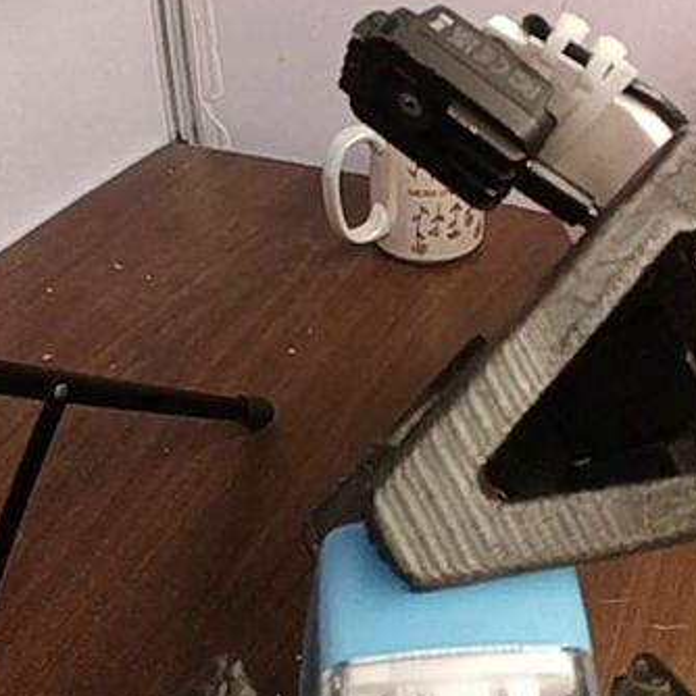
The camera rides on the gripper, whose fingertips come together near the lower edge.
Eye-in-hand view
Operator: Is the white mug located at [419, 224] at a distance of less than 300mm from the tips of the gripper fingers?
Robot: no
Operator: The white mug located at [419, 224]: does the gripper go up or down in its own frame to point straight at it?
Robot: down
